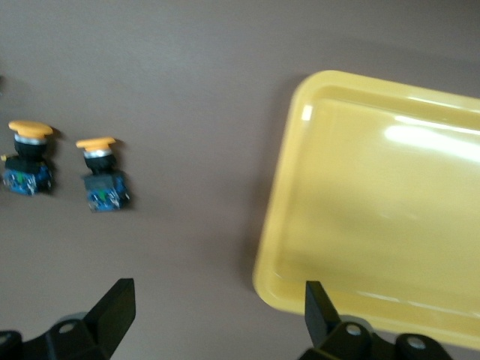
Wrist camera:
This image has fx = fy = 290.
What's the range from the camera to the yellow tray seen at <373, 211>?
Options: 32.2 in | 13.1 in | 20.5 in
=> 13.1 in
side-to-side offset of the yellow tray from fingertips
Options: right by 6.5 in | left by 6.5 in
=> right by 6.5 in
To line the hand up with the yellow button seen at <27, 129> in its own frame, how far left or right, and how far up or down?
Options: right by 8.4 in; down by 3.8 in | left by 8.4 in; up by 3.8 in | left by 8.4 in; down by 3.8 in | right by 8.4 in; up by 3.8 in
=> left by 8.4 in; up by 3.8 in
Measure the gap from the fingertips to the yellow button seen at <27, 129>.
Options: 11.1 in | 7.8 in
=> 11.1 in
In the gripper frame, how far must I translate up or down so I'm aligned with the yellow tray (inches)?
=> Up by 0.2 in.
